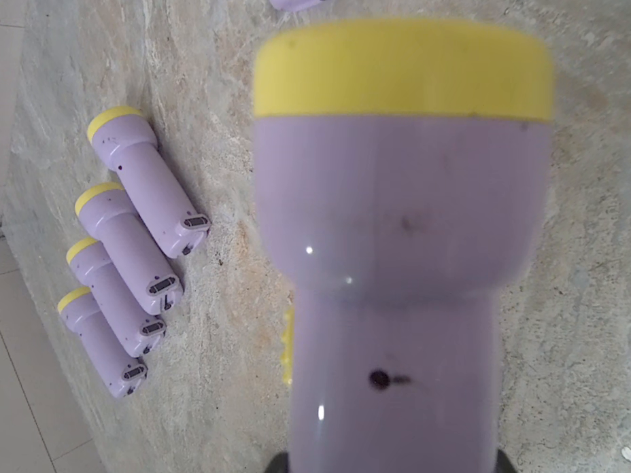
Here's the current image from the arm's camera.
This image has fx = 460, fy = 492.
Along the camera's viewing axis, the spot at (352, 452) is 7.0 cm out.
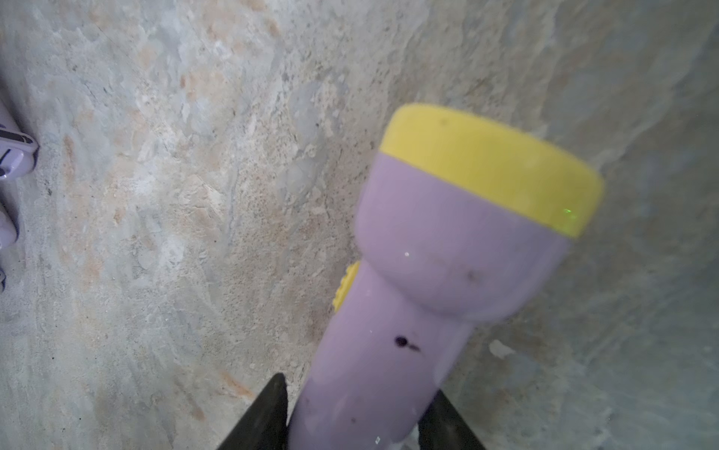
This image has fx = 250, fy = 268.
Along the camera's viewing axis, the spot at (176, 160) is 13.5 cm out.
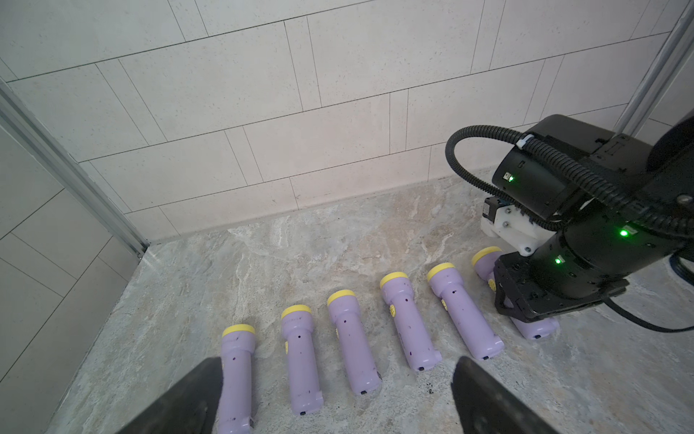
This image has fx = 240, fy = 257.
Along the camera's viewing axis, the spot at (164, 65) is 40.8 cm out.
